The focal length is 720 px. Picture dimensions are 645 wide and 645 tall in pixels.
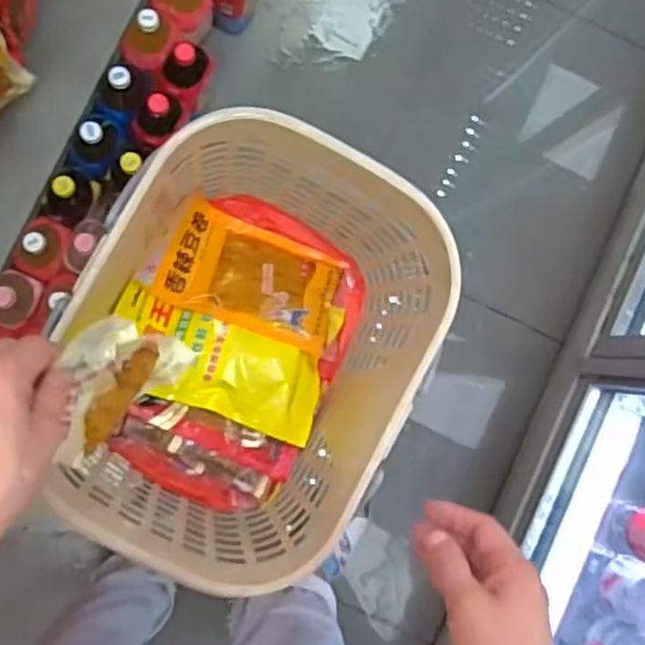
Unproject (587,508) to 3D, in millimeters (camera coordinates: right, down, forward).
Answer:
(421, 300, 1226)

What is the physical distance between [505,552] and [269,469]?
0.382 m

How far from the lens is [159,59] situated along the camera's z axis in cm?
114.2

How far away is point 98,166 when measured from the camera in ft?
3.626

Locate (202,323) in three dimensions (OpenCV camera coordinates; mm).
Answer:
(-136, 1, 786)

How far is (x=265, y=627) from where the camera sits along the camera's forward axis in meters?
1.021

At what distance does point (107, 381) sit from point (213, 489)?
0.997 feet

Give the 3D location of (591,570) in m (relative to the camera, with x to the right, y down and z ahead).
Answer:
(0.416, 0.390, 1.199)

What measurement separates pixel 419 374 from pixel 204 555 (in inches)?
9.75

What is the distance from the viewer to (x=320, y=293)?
0.830m

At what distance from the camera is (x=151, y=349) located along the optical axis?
0.566 metres

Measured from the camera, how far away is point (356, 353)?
0.814 m

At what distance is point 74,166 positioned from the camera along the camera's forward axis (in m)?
1.114

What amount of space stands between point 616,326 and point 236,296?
2.378 feet

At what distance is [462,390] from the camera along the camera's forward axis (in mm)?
2211

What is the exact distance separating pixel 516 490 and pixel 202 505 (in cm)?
68.9

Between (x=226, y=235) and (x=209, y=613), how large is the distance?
2.403ft

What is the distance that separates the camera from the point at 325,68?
135.2cm
